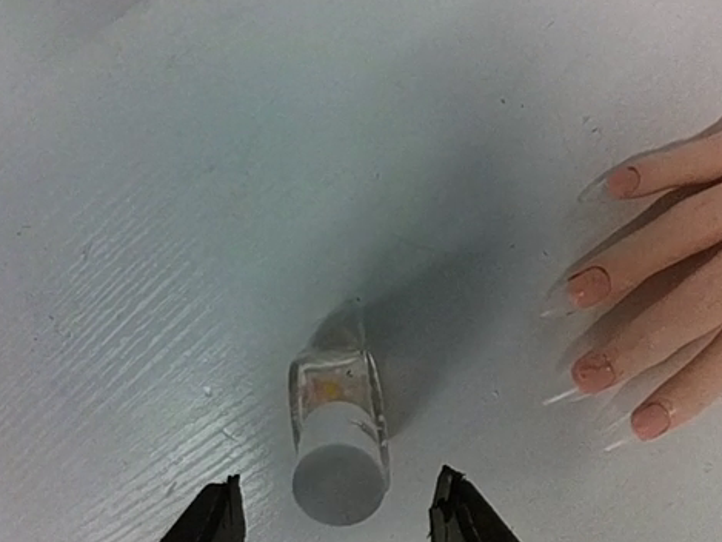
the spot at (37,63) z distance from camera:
14.7 cm
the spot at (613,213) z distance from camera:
15.0 cm
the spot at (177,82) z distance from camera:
14.8 cm
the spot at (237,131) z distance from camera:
14.8 cm
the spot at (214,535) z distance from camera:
8.4 cm
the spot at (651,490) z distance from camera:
14.8 cm
